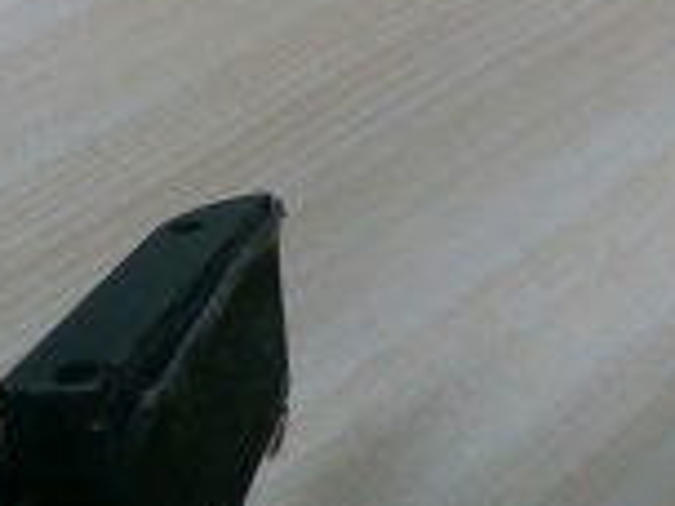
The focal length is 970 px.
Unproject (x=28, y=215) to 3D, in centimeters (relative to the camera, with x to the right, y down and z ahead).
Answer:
(-4.3, -0.6, 14.9)

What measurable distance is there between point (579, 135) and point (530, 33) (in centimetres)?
2.2

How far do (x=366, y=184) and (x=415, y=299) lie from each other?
0.02 metres

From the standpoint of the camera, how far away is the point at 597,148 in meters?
0.14

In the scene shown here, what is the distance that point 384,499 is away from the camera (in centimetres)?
12.4

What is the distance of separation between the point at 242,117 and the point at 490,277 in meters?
0.05

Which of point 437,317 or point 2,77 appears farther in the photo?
point 2,77

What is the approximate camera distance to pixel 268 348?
0.321 feet

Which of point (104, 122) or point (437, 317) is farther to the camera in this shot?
point (104, 122)

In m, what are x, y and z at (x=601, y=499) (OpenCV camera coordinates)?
(0.033, 0.031, 0.120)

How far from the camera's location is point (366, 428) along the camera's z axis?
5.05 inches

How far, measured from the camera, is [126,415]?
71mm

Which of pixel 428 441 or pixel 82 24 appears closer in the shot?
pixel 428 441

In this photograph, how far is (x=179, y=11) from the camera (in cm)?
16.5

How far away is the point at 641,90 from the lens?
0.15 meters

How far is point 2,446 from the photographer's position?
7.6 cm

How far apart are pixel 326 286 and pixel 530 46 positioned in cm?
5.3

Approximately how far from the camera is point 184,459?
79 millimetres

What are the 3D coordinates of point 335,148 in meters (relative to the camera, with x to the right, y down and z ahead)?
(0.000, -0.016, 0.149)

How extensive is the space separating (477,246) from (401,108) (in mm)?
27

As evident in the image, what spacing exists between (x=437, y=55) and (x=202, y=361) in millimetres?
89
